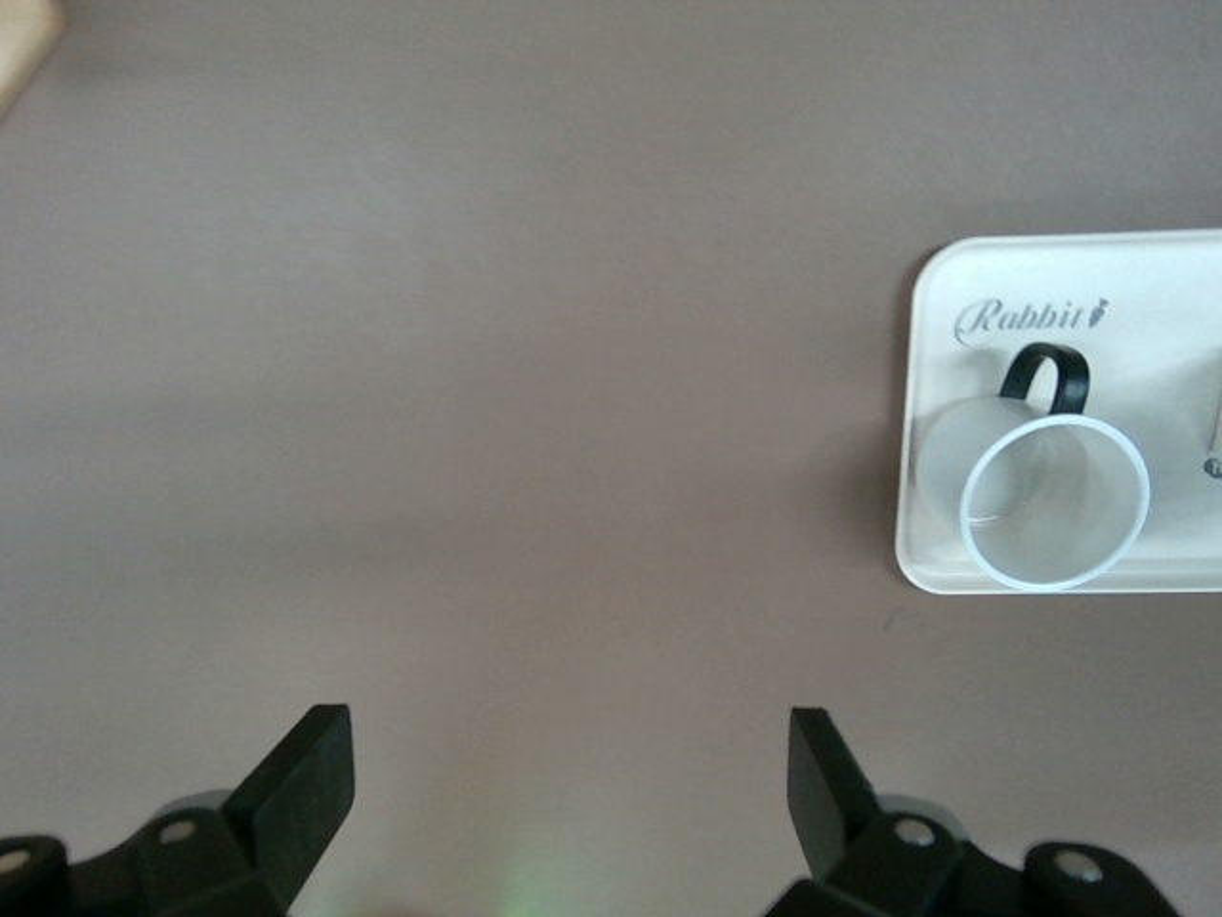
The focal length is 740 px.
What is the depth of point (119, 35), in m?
0.426
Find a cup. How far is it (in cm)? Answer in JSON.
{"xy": [1045, 491], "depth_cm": 45.6}
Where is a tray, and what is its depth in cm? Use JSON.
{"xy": [1131, 297], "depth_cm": 43.1}
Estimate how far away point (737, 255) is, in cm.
44.0
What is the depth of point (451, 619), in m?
0.515
